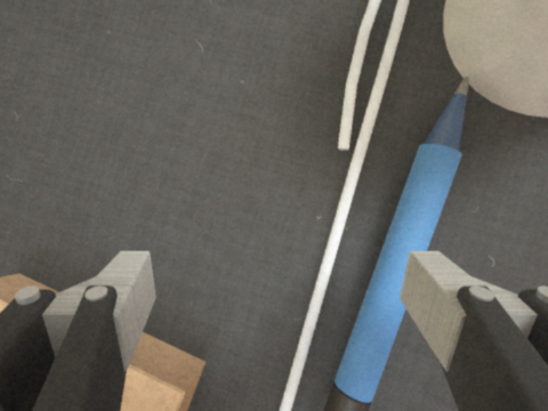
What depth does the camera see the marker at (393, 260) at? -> About 12.6 cm
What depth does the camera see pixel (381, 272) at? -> About 12.8 cm
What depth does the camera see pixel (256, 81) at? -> About 14.7 cm
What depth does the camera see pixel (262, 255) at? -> About 14.4 cm
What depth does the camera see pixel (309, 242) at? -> About 14.2 cm
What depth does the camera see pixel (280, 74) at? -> About 14.6 cm
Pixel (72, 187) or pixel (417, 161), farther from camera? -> Pixel (72, 187)
